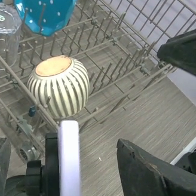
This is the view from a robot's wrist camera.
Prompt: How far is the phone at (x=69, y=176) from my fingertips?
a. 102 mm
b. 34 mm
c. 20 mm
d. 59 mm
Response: c

